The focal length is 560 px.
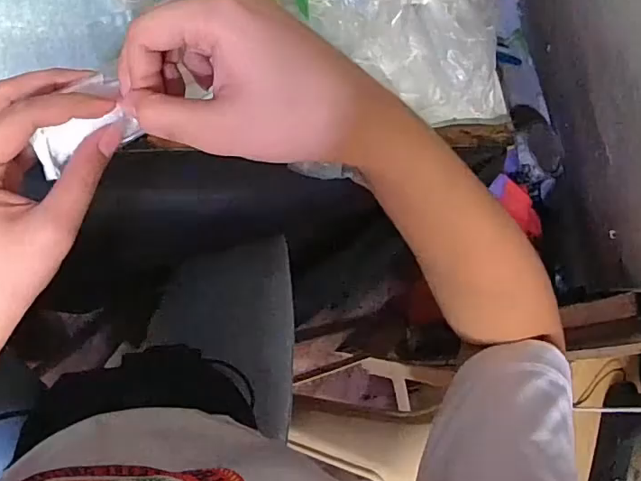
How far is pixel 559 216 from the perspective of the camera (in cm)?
158.8

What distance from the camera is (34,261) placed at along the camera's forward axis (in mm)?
230

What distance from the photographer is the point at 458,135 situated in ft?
1.889

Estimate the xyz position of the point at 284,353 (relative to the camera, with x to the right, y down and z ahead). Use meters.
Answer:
(-0.041, 0.141, 0.690)

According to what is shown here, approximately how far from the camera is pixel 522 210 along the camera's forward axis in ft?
4.165

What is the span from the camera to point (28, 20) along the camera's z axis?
0.394 m

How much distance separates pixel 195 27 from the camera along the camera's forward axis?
0.697ft

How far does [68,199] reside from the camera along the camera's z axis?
0.773ft

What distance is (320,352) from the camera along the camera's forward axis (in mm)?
1263

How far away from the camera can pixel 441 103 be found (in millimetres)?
525
